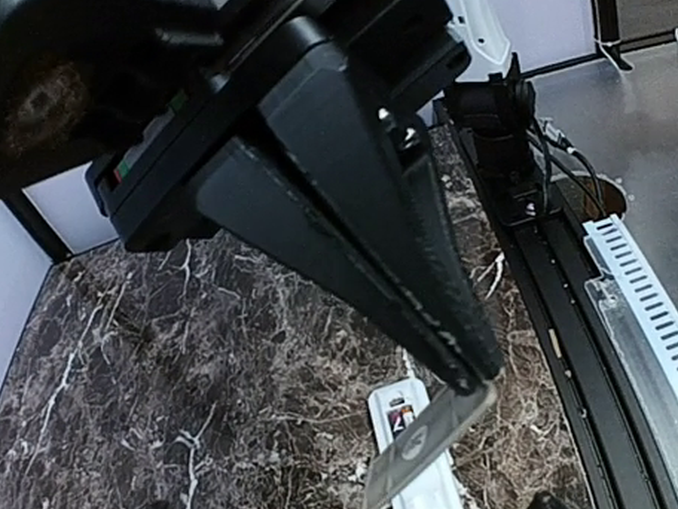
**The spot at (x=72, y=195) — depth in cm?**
81.6 centimetres.

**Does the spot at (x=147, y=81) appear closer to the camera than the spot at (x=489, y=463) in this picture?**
Yes.

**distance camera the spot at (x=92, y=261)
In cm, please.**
76.6 centimetres.

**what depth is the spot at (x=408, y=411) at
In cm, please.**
38.8 centimetres.

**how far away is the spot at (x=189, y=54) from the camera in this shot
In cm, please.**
6.6 centimetres.

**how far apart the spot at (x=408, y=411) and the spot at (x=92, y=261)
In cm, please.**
60.2 centimetres.

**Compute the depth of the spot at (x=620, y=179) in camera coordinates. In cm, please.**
49.8 centimetres.

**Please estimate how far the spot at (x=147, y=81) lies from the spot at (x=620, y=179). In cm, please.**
55.2 centimetres.

